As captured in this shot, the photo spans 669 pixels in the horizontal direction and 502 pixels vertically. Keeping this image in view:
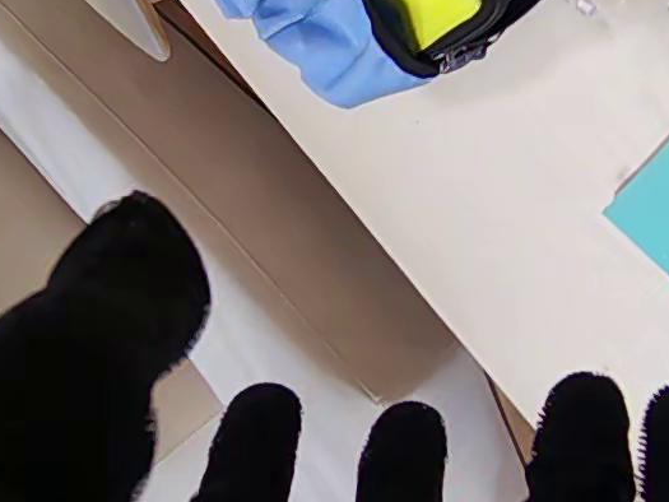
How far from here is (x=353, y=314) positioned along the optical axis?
58.0 cm

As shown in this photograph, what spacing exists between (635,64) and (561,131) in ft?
0.203

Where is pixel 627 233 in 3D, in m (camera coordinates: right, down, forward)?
(0.129, -0.008, 0.301)

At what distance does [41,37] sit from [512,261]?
17.01 inches

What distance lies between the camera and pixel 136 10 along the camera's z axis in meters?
0.626

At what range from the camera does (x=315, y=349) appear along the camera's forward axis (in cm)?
56.1

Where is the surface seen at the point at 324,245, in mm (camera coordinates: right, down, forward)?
(-8, -5, 591)

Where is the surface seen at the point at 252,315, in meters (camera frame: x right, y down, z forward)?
(-0.064, 0.051, 0.557)

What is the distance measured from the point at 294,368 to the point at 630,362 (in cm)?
26.1

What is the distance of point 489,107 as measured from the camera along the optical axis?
36.0cm

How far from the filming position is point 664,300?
1.086 ft

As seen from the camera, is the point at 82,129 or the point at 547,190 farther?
the point at 82,129

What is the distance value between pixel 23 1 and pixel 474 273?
444mm

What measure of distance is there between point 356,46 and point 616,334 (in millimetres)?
213

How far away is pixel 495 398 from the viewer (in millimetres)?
595

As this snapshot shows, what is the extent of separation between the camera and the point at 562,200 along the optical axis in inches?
14.00

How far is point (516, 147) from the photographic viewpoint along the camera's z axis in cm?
36.1

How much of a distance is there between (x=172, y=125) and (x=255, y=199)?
95 mm

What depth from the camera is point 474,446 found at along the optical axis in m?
0.579
